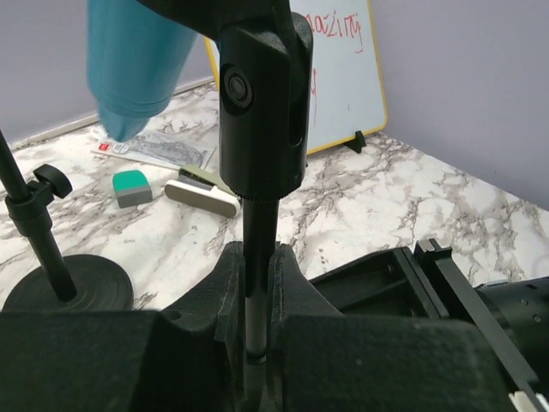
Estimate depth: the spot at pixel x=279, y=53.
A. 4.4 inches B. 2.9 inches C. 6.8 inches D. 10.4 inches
B. 2.9 inches
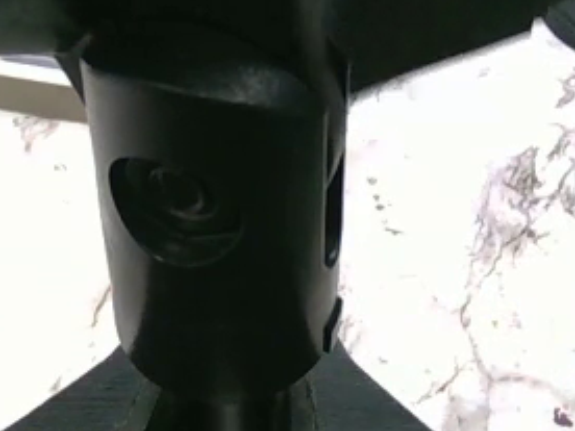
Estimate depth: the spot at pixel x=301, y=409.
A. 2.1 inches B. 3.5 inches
B. 3.5 inches
